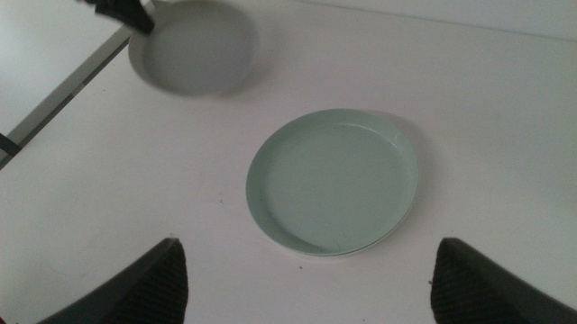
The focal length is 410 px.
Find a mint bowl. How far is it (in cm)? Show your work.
Position in the image: (334, 180)
Edges: (246, 182), (417, 182)
Span in pixels = 417 - 246 = 171 px
Physical span ~ 18.3 cm
Distance from the camera = focal length * physical span / span in pixels = 410 * 18.3 / 171 = 43.9 cm
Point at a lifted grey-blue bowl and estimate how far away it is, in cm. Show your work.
Position in the image: (195, 45)
Edges: (128, 48), (258, 48)
Span in pixels = 258 - 128 = 130 px
Physical span ~ 18.3 cm
Distance from the camera = focal length * physical span / span in pixels = 410 * 18.3 / 130 = 57.7 cm
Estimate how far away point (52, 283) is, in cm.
48.6
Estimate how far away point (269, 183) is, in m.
0.468
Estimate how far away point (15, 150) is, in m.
0.649
